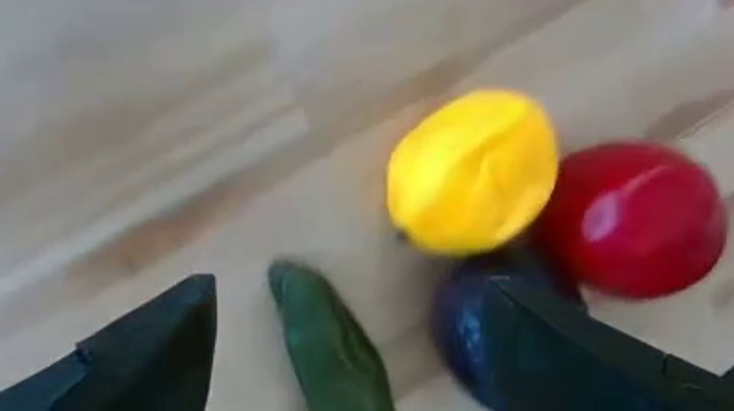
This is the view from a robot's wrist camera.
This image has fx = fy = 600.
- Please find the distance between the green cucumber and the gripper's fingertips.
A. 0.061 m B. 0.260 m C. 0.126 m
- C.
